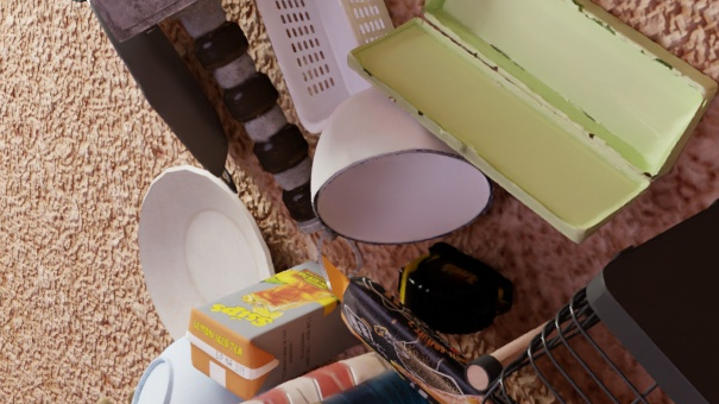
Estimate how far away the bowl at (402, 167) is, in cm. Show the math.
Edges: (334, 111), (472, 222)
Actual span ~ 11.5 cm
Apparent span = sqrt((472 - 334)**2 + (222 - 111)**2) = 177 px
Focal length ~ 1090 px
Distance from the camera = focal length * actual span / apparent span = 1090 * 11.5 / 177 = 70.8 cm
